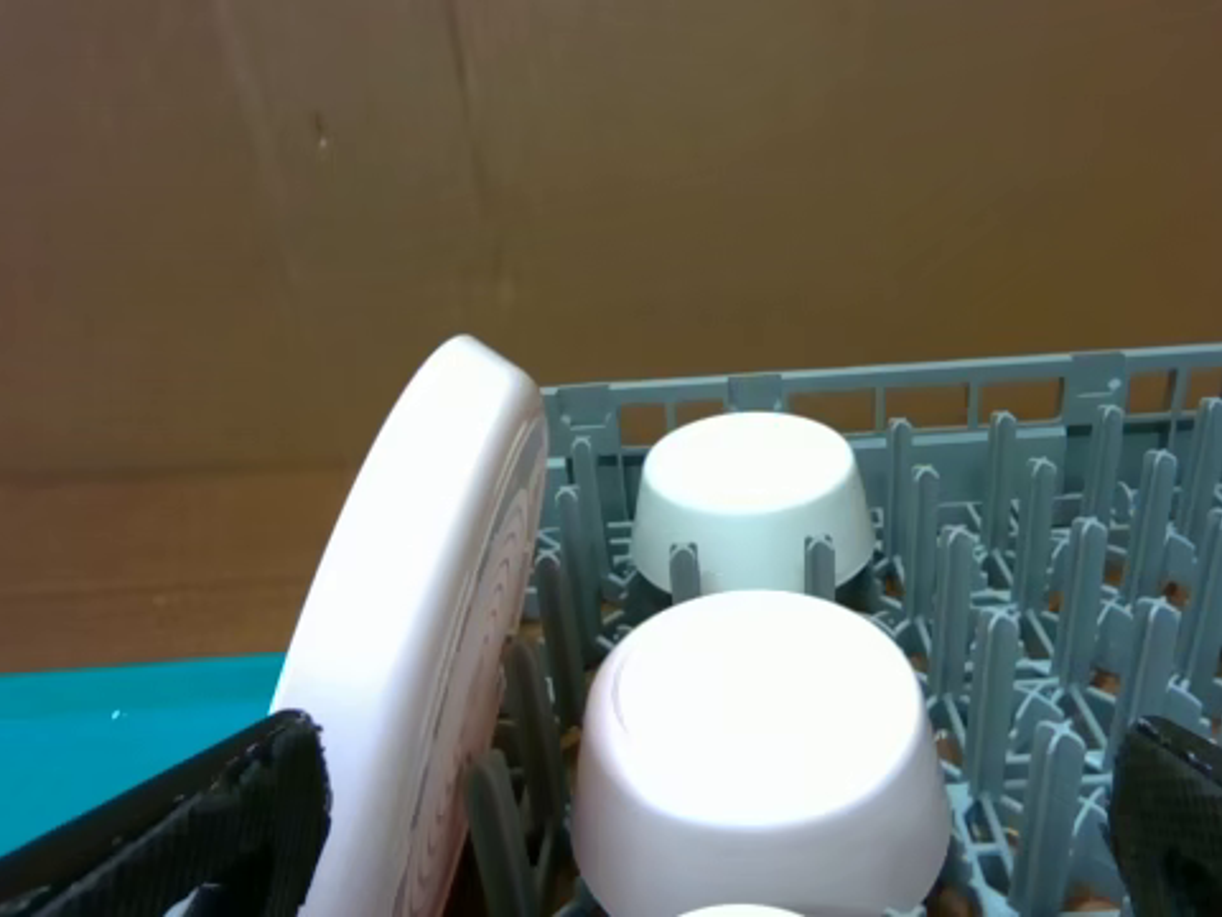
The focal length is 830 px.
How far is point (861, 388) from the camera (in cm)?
45.0
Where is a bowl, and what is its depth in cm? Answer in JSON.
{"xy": [759, 780], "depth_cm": 21.0}
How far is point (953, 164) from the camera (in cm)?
54.1
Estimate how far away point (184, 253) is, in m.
0.569
